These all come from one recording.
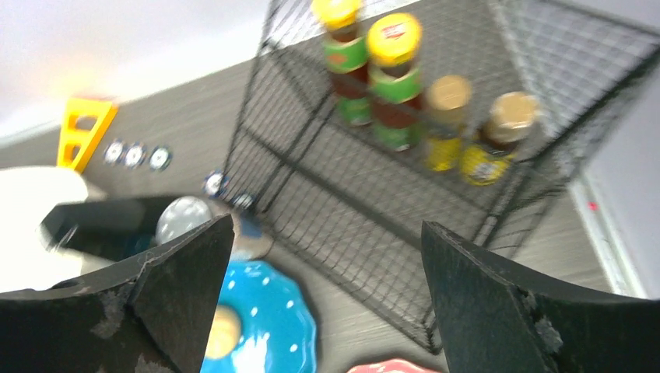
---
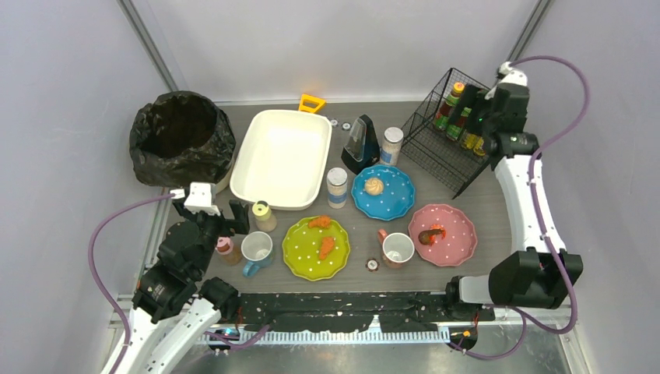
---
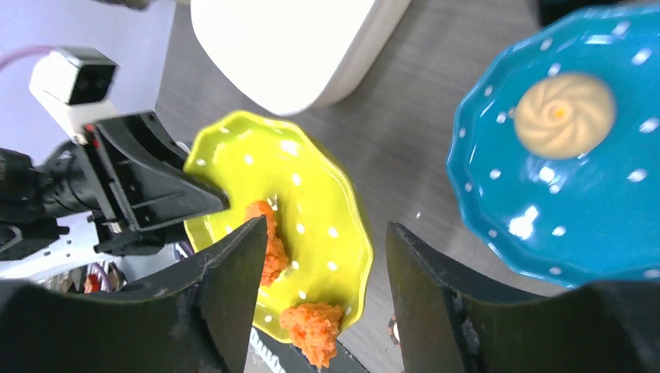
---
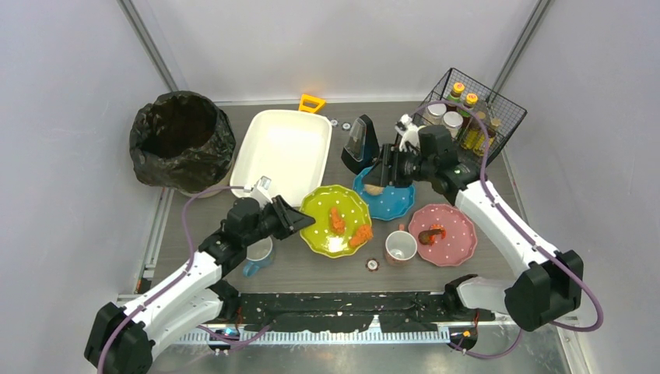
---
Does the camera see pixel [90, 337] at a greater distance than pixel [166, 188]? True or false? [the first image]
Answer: false
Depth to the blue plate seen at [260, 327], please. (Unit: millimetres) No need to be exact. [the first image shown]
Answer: 418 millimeters
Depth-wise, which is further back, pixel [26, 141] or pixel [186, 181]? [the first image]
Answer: pixel [26, 141]
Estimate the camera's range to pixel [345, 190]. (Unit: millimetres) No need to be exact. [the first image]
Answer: 441 millimeters
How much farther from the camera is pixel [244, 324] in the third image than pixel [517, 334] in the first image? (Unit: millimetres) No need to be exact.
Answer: 42 millimeters
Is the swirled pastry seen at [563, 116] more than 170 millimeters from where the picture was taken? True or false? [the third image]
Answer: true
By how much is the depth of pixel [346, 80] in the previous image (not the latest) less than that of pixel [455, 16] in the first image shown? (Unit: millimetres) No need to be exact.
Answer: 141 millimeters
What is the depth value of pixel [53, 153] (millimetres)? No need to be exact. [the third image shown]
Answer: 323 millimeters
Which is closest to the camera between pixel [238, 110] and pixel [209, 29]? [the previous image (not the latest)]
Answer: pixel [209, 29]
